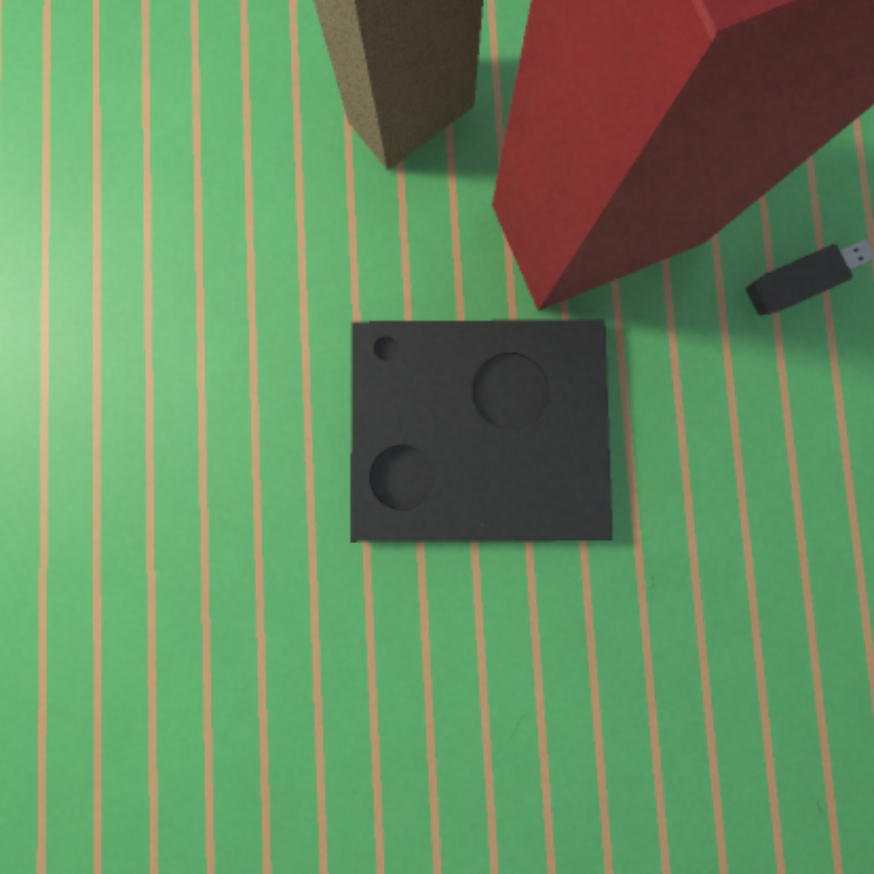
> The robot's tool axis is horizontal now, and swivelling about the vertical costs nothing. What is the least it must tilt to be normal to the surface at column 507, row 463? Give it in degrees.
90
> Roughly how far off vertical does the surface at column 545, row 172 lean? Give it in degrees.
0
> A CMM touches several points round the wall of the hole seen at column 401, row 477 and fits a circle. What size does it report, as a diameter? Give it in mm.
24
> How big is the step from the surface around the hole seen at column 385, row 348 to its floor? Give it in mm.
4
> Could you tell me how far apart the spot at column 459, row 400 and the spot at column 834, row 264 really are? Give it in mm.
149
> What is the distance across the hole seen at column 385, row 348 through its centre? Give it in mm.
9
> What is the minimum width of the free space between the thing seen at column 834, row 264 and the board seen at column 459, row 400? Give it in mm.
57
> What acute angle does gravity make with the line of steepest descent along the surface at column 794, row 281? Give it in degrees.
90
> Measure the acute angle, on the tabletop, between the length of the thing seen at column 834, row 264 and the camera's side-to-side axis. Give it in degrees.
24
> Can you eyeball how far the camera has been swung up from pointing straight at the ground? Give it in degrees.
2
